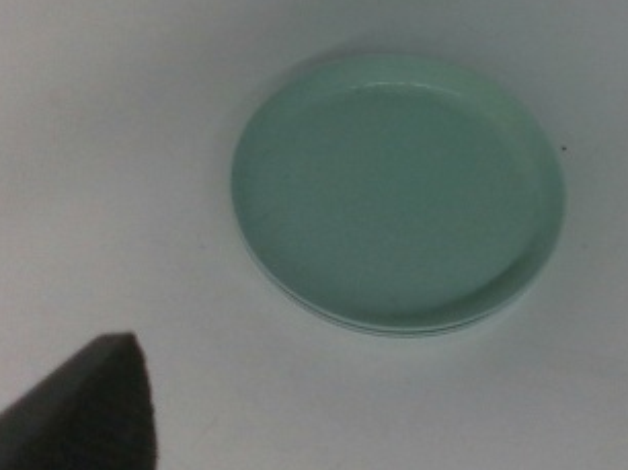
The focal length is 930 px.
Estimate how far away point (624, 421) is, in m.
0.479
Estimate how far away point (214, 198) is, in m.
0.549
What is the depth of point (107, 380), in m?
0.104
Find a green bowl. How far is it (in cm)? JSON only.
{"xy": [401, 187], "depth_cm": 55.4}
